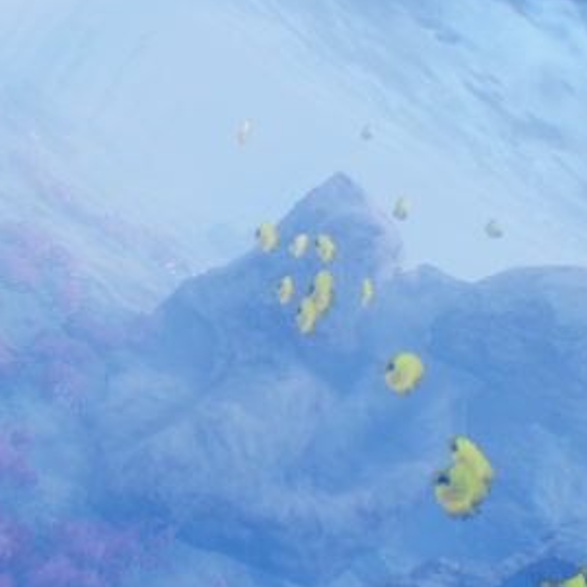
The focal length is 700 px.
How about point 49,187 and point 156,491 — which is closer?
point 156,491

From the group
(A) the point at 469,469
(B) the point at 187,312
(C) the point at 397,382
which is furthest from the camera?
(B) the point at 187,312

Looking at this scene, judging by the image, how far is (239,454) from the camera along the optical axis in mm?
14844

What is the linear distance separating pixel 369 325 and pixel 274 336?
2.73 metres

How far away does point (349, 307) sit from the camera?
1669 centimetres

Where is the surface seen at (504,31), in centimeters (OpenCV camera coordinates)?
(574, -733, 2001)

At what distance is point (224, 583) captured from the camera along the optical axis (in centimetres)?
1385

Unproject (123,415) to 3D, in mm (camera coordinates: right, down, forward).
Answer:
(-3998, 2778, 15965)

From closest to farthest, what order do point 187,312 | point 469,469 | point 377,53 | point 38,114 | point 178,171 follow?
point 469,469
point 187,312
point 377,53
point 38,114
point 178,171

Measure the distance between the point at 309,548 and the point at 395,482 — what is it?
7.56 ft

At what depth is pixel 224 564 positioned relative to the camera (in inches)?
573

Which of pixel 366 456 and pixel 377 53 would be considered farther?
pixel 377 53

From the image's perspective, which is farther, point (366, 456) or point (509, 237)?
point (509, 237)

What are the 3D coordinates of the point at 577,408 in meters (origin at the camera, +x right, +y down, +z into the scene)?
(6.14, 2.50, 16.60)

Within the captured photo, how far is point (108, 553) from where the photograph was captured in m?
13.2

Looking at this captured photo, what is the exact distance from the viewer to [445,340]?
17.2m

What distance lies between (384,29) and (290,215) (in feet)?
42.8

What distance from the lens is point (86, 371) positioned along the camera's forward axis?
17.1 m

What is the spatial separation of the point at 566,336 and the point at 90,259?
1428 centimetres

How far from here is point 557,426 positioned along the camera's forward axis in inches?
664

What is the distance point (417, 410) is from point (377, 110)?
109 ft

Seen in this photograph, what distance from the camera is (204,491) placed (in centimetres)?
1445

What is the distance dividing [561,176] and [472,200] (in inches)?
1066
